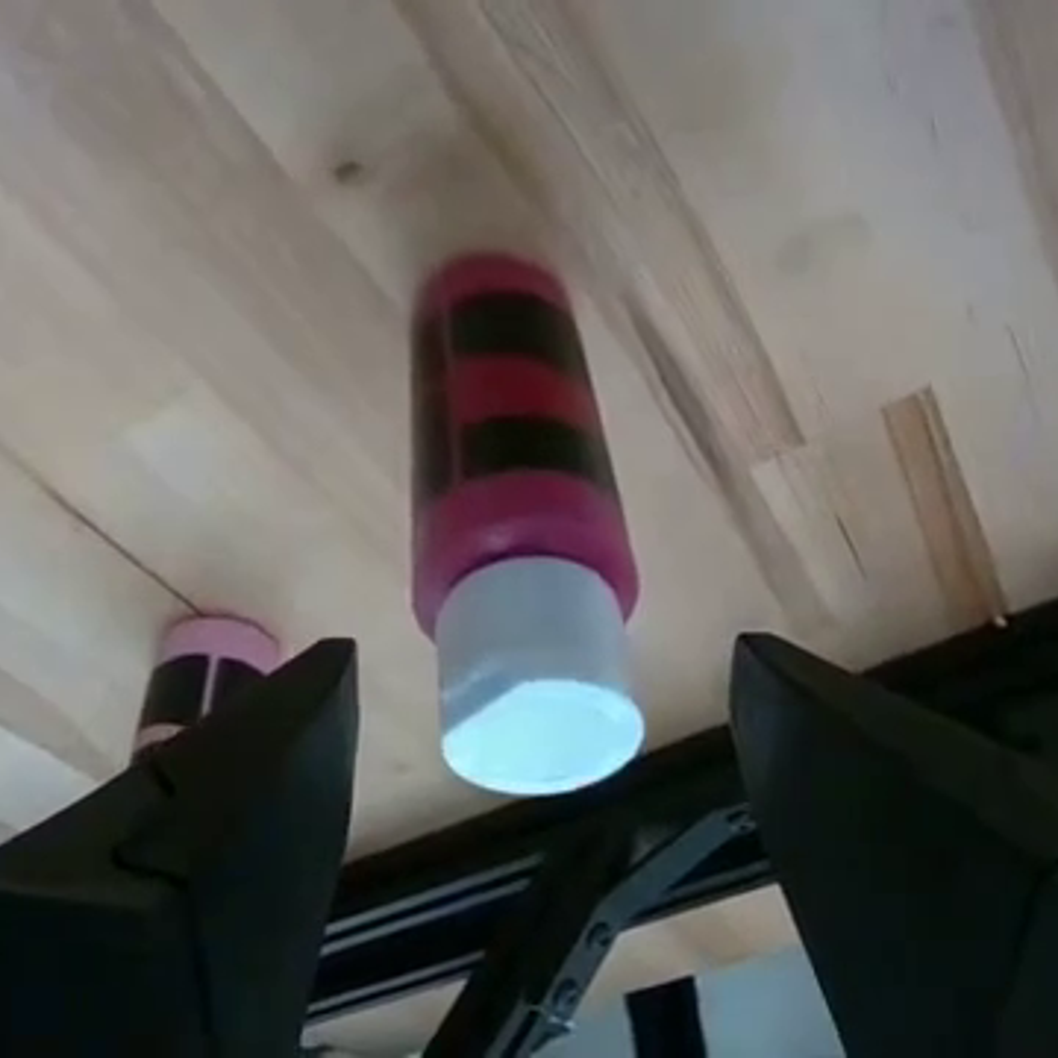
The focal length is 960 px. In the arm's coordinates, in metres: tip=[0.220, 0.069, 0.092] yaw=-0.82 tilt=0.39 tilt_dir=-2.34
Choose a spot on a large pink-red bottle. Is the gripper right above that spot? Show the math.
Large pink-red bottle: at (524, 586)
Where the gripper would land: (549, 511)
Error right in the image ≈ -0.004 m
Error up in the image ≈ -0.004 m
Image right, in the arm's axes = (cos(yaw), sin(yaw)) = (cos(-0.82), sin(-0.82)) = (0.682, -0.731)
Image up, in the arm's axes = (-sin(yaw), cos(yaw)) = (0.731, 0.682)
Move = error right × image right + error up × image up = -0.004 × (0.682, -0.731) + (-0.004) × (0.731, 0.682) = (-0.006, 0.000) m
Target = tip + move = (0.220, 0.069) + (-0.006, 0.000) = (0.214, 0.069) m
Distance to move = √((-0.006)² + 0.000²) = 0.006 m
Lined up (within 0.02 m)? 0.006 < 0.02, so yes
